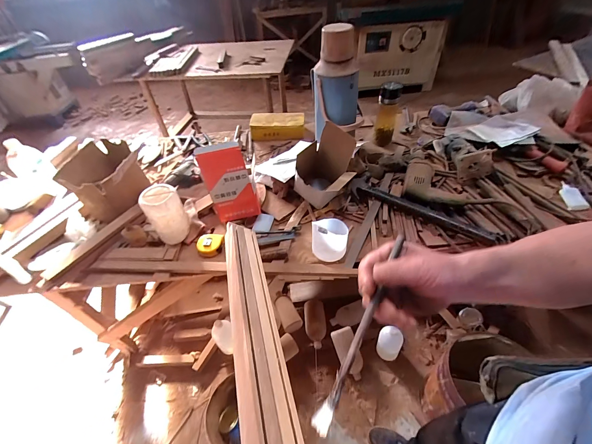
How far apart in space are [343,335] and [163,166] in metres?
1.003

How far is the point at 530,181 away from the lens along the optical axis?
896 millimetres

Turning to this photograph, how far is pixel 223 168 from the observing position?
0.722m

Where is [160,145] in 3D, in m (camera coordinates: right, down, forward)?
(-0.567, -0.322, 1.157)

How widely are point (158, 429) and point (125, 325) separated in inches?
16.77

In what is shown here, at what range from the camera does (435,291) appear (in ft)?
0.931

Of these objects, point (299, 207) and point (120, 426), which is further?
point (120, 426)

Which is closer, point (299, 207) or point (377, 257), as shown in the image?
point (377, 257)

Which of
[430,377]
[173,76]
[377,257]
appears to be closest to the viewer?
[377,257]

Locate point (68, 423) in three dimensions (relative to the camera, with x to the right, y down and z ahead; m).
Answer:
(-0.926, 0.818, 1.120)

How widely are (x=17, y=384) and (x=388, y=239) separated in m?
1.686

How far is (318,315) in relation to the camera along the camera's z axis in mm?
1262

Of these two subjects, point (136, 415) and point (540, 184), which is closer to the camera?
point (540, 184)

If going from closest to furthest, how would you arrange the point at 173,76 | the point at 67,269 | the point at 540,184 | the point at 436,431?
the point at 436,431 < the point at 67,269 < the point at 540,184 < the point at 173,76

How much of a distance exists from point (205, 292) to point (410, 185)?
1.115 metres

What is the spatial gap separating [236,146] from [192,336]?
38.63 inches

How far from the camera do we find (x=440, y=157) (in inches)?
39.86

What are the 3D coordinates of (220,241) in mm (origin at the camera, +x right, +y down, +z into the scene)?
(-212, 54, 770)

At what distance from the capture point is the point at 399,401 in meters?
1.095

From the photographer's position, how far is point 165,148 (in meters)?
1.148

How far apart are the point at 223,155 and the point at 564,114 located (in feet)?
4.265

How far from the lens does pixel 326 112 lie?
3.289ft

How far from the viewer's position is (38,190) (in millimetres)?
931
